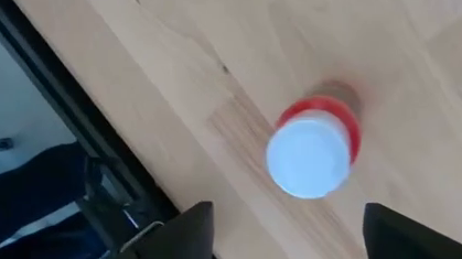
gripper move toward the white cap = 0.005 meters to the right, 0.015 meters up and 0.013 meters forward
